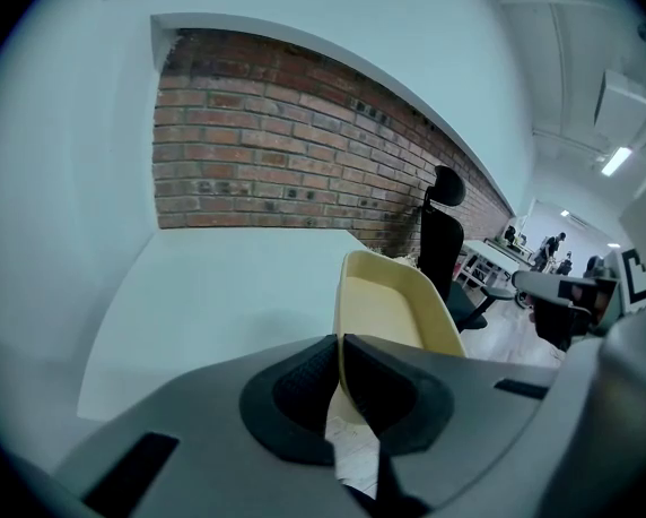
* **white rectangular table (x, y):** (217, 293)
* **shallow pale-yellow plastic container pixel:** (393, 310)
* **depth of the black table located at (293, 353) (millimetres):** black table not found
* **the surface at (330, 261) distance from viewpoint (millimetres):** 554
